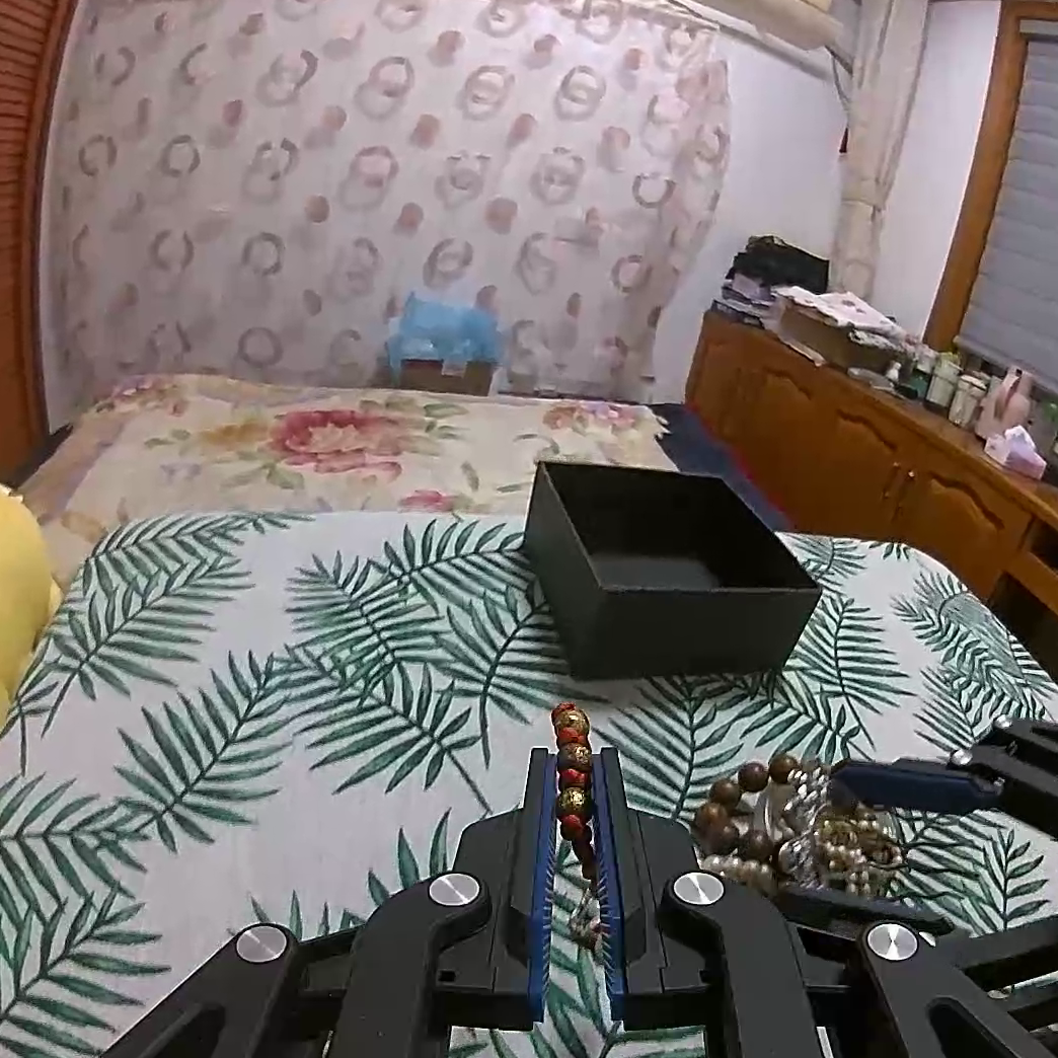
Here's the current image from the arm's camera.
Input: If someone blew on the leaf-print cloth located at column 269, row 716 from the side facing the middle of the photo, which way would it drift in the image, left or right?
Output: Left.
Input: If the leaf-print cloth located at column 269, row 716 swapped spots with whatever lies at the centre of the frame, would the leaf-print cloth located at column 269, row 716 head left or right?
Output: Right.
